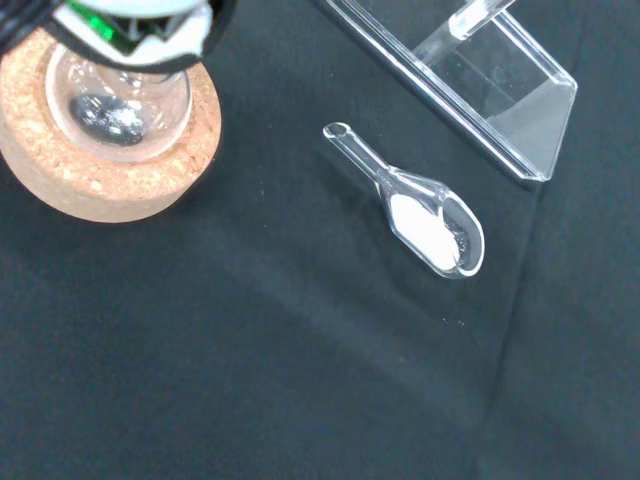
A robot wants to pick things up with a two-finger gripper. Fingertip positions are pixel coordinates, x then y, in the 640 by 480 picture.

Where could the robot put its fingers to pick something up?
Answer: [[385, 221], [418, 172]]

